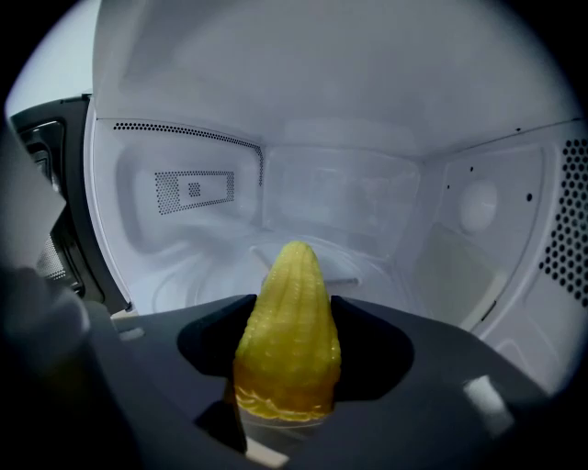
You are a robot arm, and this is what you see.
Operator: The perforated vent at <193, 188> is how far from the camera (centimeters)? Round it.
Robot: 18 cm
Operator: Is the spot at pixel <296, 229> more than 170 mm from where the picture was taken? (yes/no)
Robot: Yes
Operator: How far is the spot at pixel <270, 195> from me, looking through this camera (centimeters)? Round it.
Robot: 30 cm
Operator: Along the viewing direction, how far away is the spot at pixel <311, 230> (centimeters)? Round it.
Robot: 28 cm
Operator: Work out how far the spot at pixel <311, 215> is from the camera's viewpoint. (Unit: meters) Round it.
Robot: 0.27 m
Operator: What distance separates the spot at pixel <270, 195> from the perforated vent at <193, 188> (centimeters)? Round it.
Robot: 16 cm
